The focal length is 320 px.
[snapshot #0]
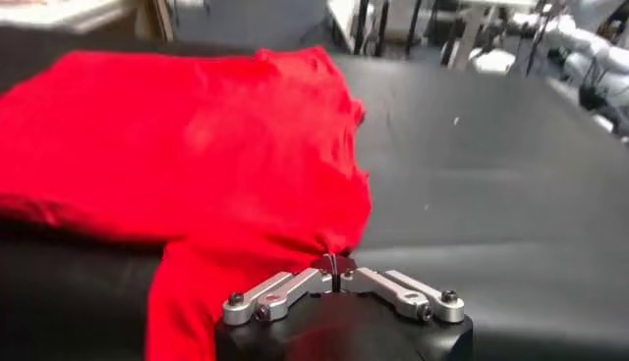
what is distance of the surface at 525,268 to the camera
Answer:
26.4 cm.
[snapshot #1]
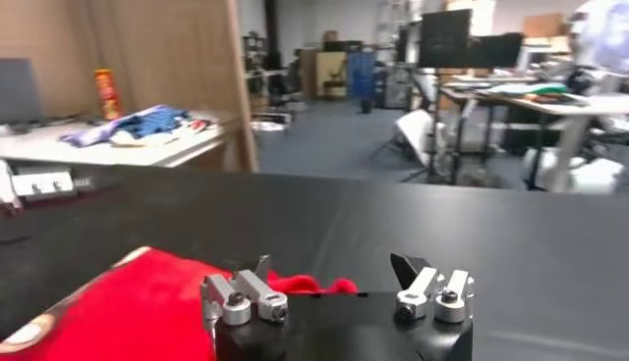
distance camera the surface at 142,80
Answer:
147.1 cm.
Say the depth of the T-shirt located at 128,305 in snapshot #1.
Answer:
28.9 cm.
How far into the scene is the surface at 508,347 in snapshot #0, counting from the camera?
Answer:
22.0 cm.
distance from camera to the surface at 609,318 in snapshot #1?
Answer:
29.2 cm.
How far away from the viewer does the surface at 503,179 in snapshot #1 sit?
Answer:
270.6 cm.
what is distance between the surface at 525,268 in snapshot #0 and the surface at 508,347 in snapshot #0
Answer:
7.4 cm.
